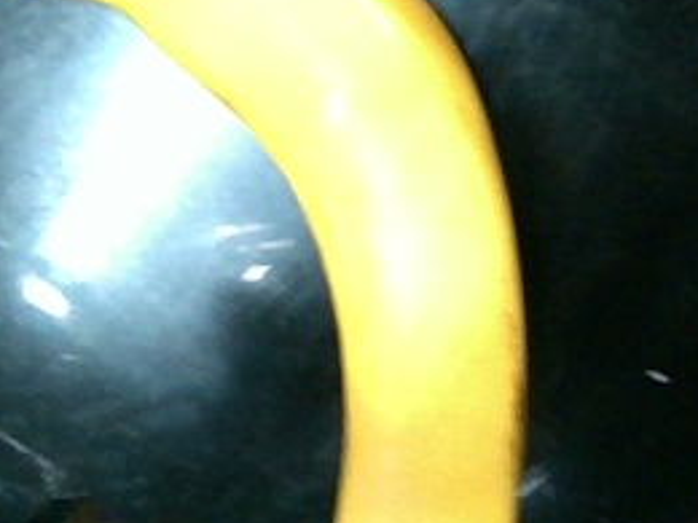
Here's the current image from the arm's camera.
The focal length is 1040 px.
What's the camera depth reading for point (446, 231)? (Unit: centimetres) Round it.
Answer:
Approximately 17 cm.
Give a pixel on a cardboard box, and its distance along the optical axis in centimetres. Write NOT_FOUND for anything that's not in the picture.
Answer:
NOT_FOUND
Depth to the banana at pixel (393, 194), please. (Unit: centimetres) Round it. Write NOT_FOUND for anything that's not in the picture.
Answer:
Approximately 17 cm.
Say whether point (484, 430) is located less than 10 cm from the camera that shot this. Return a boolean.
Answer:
False
